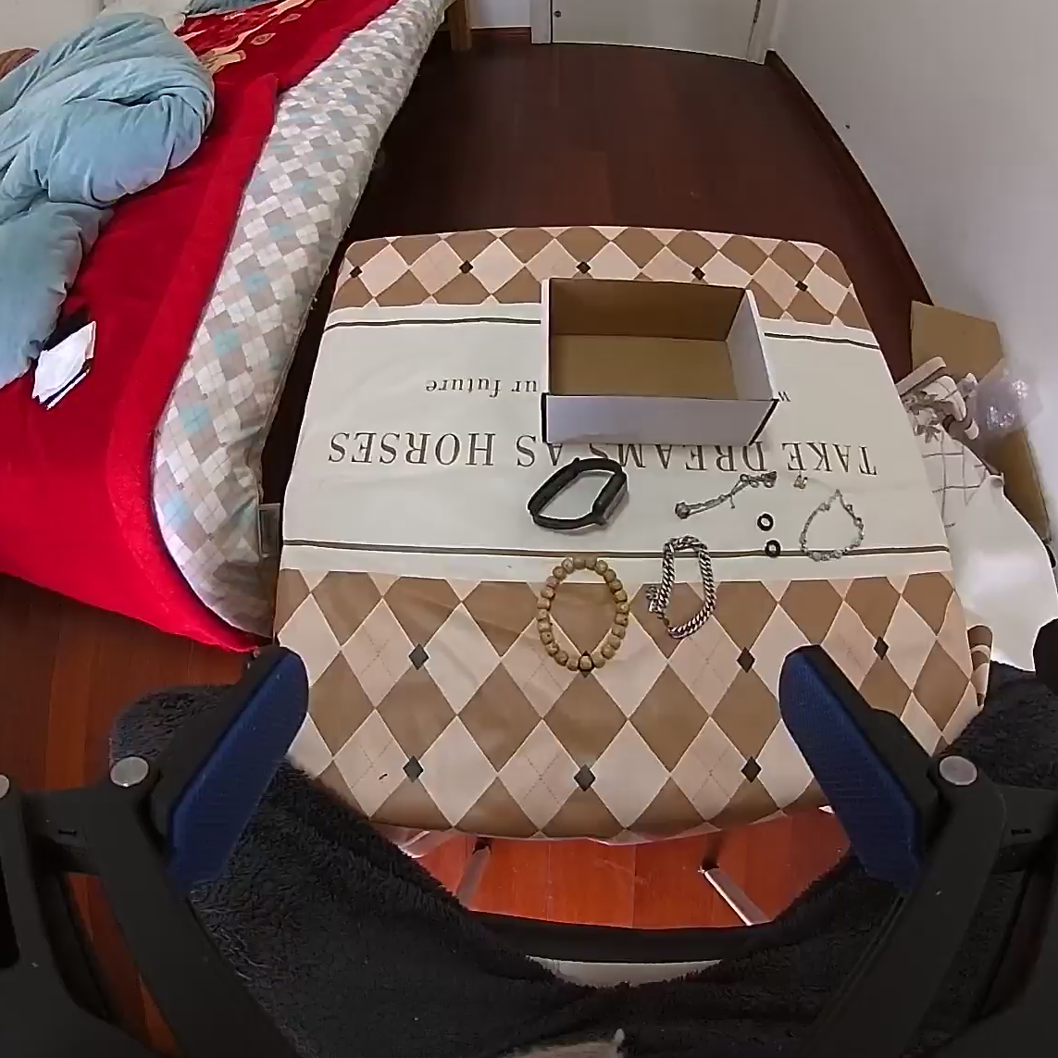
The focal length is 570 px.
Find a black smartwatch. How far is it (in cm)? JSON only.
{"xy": [613, 491], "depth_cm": 41.4}
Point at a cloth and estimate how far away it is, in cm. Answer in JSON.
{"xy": [130, 103], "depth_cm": 50.9}
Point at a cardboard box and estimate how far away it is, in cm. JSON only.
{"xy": [643, 362], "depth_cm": 49.9}
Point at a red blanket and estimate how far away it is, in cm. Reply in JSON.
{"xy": [63, 495], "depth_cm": 41.4}
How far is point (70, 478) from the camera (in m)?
0.407
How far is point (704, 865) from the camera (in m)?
0.674
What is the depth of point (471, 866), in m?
0.640
